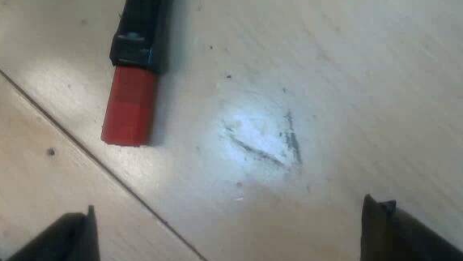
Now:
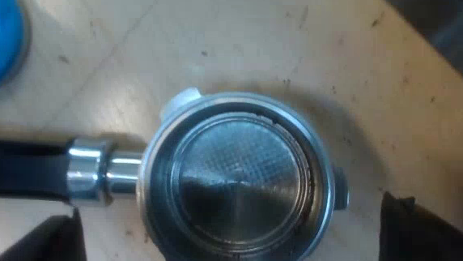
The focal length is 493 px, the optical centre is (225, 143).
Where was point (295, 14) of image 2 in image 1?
out of view
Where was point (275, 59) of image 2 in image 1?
out of view
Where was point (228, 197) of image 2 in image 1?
out of view
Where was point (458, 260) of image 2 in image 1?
on the gripper
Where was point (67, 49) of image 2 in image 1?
out of view
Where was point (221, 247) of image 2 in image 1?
out of view
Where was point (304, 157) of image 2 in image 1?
out of view
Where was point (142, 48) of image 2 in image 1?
out of view
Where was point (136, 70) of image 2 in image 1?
out of view
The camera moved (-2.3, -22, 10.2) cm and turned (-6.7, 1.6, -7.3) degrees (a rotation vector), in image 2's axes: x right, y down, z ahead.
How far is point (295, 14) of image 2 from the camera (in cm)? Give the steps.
Same point in image 1: out of view, so can't triangulate
Depth by eye ~ 18.0 cm
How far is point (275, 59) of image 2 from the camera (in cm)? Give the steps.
Same point in image 1: out of view, so can't triangulate
Depth by eye ~ 18.2 cm
